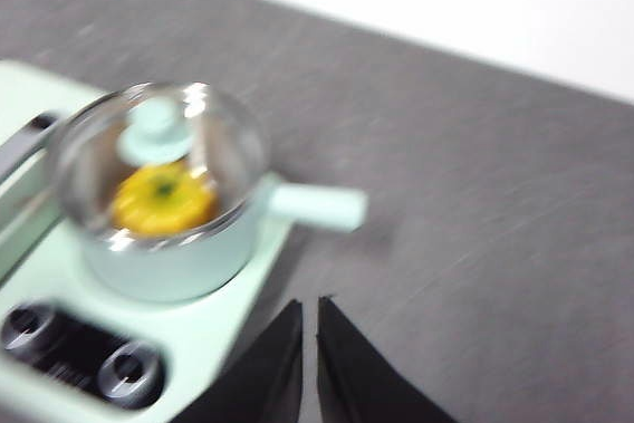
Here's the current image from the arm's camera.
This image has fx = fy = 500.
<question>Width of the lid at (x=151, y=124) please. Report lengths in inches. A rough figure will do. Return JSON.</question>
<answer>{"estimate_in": 6}</answer>
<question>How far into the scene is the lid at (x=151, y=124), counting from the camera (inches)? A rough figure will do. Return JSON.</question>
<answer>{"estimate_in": 14}</answer>
